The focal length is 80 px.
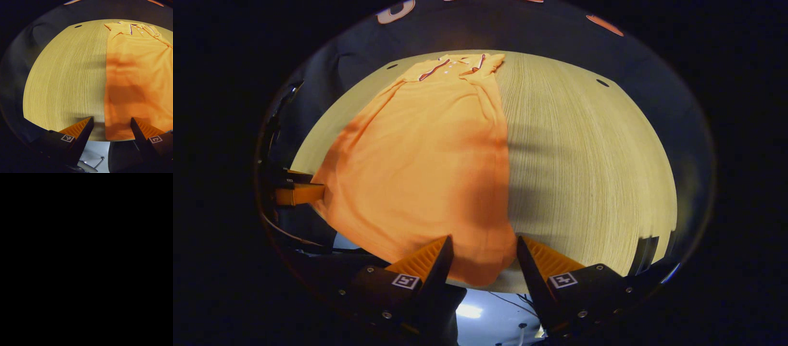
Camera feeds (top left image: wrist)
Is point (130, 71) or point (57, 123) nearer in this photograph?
point (130, 71)

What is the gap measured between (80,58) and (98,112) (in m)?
0.172

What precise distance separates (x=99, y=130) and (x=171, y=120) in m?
0.172

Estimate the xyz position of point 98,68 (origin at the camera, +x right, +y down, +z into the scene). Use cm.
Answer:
(2.8, -4.9, 18.2)

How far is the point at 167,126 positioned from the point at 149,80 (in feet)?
0.455

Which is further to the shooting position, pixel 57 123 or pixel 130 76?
pixel 57 123

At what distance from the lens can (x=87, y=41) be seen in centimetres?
24.8

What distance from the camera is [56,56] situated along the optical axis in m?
0.273

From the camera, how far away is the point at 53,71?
0.239 metres

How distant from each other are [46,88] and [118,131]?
0.778 feet

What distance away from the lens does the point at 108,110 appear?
0.140 meters

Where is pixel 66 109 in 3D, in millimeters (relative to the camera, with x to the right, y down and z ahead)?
(-50, 60, 176)

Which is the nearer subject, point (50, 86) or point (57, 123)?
point (57, 123)

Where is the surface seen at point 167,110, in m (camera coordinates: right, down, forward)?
(0.167, 0.062, 0.087)

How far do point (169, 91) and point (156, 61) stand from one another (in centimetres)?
10.3

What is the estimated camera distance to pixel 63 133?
0.092 meters

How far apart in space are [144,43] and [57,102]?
0.332m

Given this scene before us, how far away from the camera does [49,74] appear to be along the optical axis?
243 millimetres

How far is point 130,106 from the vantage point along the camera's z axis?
12.7cm

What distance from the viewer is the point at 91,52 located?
0.695 feet

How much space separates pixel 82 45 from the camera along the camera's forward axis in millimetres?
243
